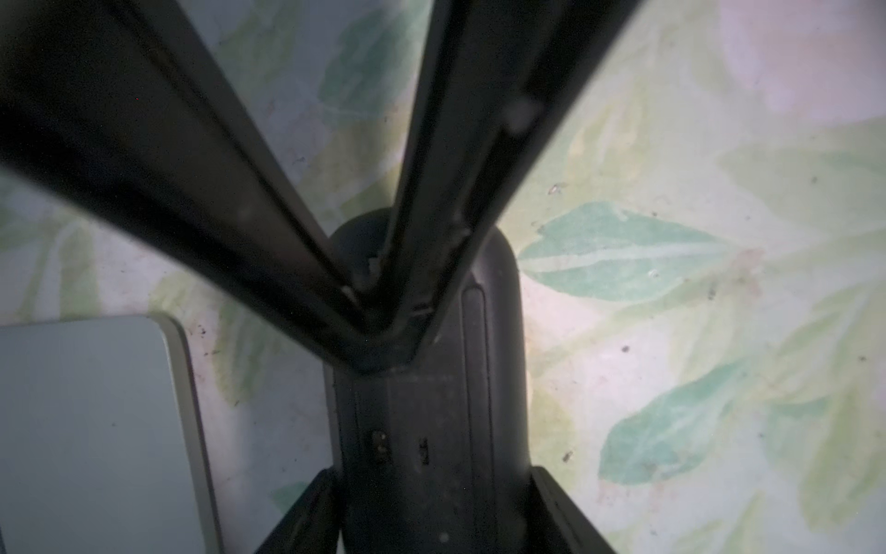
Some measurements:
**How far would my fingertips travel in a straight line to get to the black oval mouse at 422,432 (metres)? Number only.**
0.033

